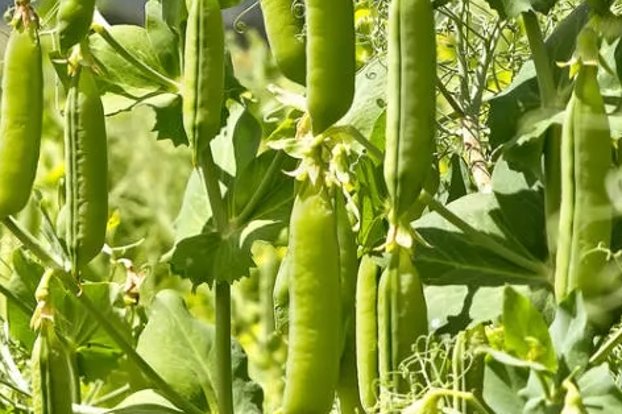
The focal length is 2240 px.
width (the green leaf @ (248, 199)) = 0.032m.
